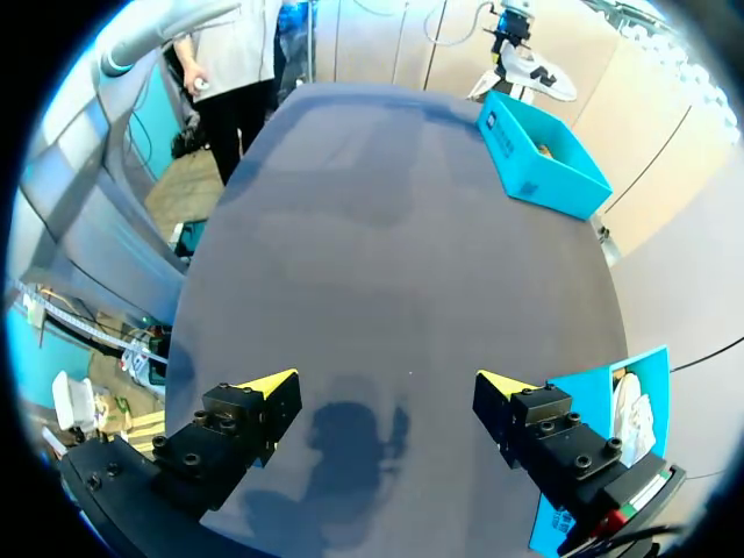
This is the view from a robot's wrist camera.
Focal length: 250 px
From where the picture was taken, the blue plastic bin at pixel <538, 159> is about 0.385m away.
